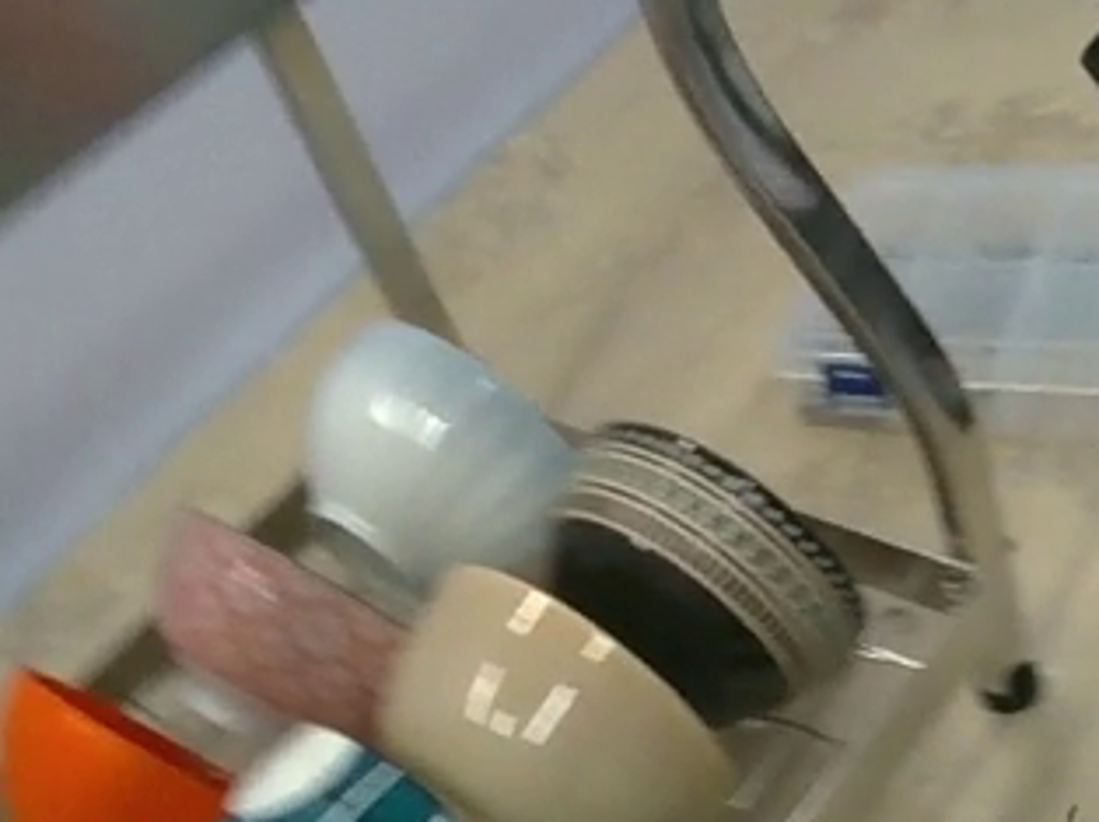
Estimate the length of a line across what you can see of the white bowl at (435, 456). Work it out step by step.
Actual span ~ 7.9 cm
Edge pixels: (365, 568), (498, 379)
Apparent span = sqrt((498 - 365)**2 + (568 - 379)**2) = 231 px
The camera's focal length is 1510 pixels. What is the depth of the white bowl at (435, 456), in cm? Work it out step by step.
Distance from the camera = focal length * actual span / apparent span = 1510 * 7.9 / 231 = 51.6 cm
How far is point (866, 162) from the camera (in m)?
0.781
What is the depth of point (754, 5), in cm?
92.1
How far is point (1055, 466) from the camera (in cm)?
60.3
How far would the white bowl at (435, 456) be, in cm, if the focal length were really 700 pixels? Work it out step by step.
Distance from the camera = focal length * actual span / apparent span = 700 * 7.9 / 231 = 23.9 cm
